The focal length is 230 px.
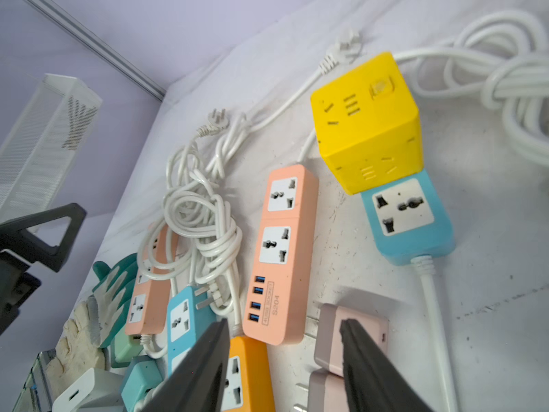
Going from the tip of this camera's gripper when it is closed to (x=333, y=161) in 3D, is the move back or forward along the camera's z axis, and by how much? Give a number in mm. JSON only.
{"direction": "forward", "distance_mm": 55}

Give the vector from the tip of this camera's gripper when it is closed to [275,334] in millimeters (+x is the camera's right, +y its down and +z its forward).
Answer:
(-3, 53, 102)

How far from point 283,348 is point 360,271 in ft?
0.33

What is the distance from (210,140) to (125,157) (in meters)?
0.42

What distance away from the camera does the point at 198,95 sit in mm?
572

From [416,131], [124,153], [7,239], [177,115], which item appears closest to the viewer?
[416,131]

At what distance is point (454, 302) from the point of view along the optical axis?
0.511 ft

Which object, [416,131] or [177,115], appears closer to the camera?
[416,131]

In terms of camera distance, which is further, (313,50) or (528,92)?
(313,50)

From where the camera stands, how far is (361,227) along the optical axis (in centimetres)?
21.4

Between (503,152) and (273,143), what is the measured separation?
245 millimetres

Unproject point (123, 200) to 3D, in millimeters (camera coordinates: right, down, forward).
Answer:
(-407, -15, 635)

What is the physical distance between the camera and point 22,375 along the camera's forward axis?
1.898 feet

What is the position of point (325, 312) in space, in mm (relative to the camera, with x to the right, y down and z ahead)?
(40, 77, 181)

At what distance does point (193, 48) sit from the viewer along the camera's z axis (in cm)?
57.3

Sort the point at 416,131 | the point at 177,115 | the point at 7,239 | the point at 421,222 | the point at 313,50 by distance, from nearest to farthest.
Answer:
the point at 416,131
the point at 421,222
the point at 7,239
the point at 313,50
the point at 177,115

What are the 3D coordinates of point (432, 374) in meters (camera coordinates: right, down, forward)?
(0.104, 0.103, 0.150)

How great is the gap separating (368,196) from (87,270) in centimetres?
76.3

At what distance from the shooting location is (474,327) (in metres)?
0.15

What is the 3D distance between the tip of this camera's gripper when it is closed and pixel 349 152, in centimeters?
10.4

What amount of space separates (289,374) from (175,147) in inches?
19.46

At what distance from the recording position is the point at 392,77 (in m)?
0.14

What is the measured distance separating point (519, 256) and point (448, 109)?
12.2 centimetres

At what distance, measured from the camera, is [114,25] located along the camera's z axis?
578 millimetres

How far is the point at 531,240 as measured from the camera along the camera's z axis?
0.14 metres

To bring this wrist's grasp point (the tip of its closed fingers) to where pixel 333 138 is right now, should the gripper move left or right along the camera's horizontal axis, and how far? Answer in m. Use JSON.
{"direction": "right", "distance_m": 0.035}

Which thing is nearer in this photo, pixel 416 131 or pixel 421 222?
pixel 416 131
